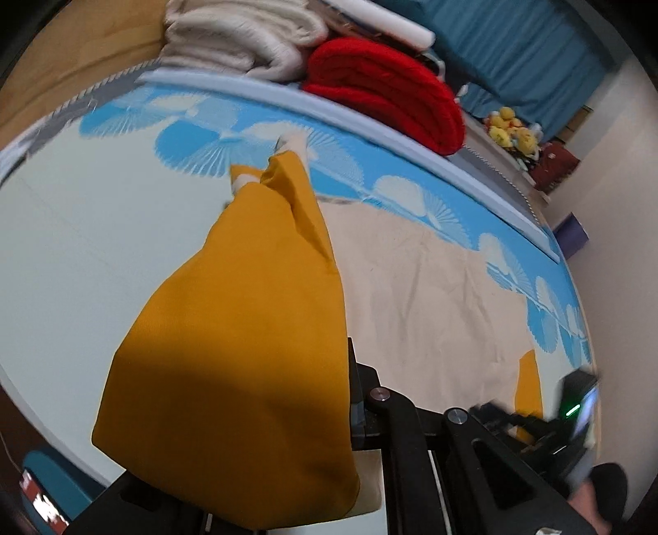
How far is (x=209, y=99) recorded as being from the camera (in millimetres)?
471

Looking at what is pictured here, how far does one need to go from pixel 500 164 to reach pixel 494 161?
4.9cm

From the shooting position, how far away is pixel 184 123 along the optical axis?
1.270 ft

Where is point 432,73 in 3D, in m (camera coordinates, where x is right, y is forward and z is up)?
(0.330, 0.550, 0.651)

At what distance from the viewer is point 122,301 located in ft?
0.66

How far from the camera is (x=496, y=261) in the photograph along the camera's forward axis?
54.9 cm

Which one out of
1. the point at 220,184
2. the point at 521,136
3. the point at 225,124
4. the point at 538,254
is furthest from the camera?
the point at 521,136

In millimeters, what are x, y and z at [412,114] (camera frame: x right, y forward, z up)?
(270, 648, 521)

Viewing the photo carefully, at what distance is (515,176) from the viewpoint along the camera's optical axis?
43.84 inches

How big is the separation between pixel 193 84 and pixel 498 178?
1.42 metres

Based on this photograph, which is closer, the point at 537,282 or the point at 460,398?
the point at 460,398

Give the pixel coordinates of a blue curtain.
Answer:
[534, 53]

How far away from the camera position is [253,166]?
15.16 inches

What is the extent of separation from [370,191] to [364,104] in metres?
0.41

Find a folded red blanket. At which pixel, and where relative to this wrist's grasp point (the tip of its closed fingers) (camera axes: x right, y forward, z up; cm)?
[390,94], offset (19.2, 47.5, 59.5)

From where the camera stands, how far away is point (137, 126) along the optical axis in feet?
1.10

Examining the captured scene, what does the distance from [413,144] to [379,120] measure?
134 mm

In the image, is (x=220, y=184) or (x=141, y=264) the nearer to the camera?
(x=141, y=264)

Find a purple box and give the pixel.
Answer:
(571, 234)

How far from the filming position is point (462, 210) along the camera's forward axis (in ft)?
2.00

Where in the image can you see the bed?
(82,247)
